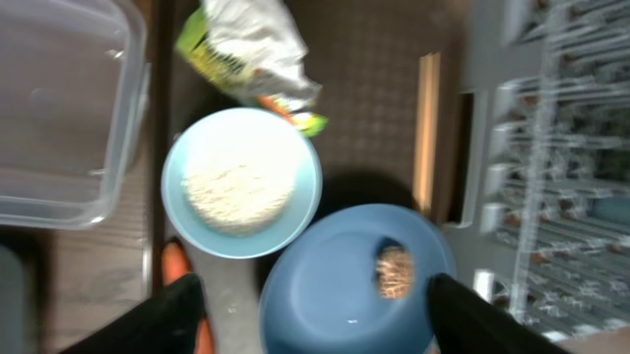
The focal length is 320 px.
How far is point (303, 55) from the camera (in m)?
0.29
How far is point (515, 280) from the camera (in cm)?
29.3
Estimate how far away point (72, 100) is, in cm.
24.4
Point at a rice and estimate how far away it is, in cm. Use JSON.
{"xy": [239, 178], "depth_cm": 28.1}
